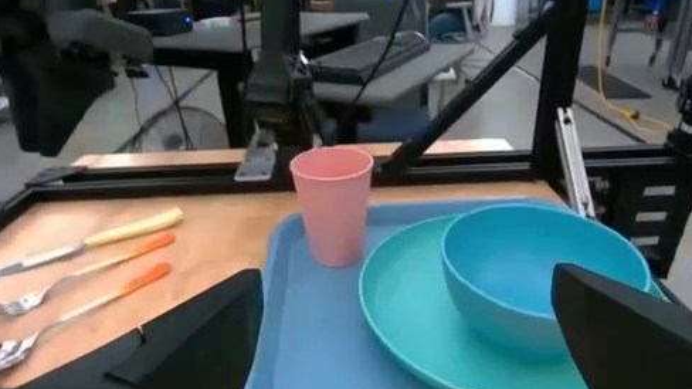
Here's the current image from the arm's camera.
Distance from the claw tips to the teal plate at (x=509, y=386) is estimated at 27.7 centimetres.
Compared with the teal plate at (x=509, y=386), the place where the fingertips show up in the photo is higher.
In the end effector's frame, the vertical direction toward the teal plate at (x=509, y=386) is down.
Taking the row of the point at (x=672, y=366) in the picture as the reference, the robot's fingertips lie above it.
